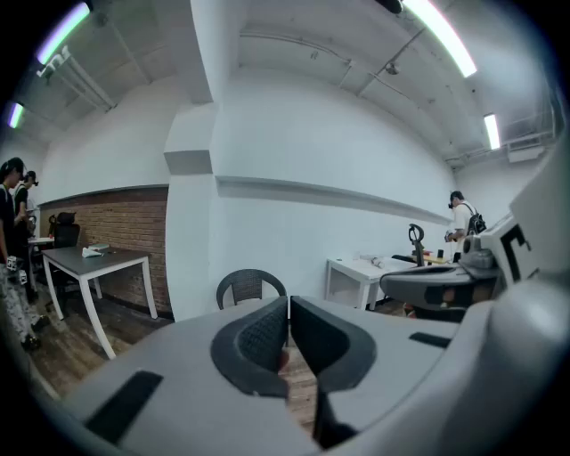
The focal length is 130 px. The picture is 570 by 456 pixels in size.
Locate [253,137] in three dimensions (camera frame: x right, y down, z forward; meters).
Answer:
(-0.302, -0.817, 1.065)

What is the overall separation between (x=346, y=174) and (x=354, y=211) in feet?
1.484

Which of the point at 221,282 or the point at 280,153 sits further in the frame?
the point at 280,153

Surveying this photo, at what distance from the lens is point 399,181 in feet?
4.785

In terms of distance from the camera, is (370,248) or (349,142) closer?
(349,142)

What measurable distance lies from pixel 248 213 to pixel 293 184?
506 millimetres

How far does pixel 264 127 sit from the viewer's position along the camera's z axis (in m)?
1.083

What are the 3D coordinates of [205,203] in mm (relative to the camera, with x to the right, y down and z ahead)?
(-650, -193, 969)

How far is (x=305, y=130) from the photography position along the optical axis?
3.832ft

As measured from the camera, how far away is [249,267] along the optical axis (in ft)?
3.988

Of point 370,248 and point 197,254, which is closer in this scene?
point 197,254

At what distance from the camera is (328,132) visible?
48.16 inches

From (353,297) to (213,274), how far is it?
5.177 feet

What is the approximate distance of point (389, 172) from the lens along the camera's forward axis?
4.640ft

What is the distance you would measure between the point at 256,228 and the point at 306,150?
2.897 ft

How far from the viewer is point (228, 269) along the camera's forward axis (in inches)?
46.17

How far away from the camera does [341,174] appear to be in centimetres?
125.1

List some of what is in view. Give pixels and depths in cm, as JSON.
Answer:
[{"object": "chair", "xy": [250, 287], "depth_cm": 111.2}]
